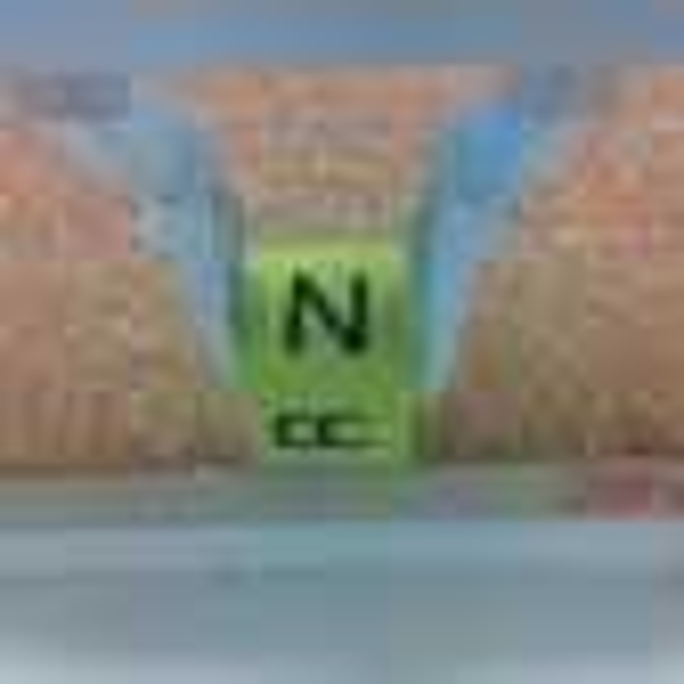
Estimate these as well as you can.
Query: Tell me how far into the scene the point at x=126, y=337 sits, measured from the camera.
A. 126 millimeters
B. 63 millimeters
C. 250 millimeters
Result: C. 250 millimeters
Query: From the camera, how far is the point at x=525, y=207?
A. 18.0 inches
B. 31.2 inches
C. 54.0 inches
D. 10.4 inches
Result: D. 10.4 inches
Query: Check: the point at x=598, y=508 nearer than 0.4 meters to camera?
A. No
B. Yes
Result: B. Yes
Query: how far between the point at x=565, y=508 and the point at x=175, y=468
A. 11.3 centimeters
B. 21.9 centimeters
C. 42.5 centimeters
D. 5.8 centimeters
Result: A. 11.3 centimeters
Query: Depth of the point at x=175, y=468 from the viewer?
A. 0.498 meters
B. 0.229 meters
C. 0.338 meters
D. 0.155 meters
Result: B. 0.229 meters
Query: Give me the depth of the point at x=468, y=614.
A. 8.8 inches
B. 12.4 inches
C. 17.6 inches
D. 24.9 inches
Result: B. 12.4 inches
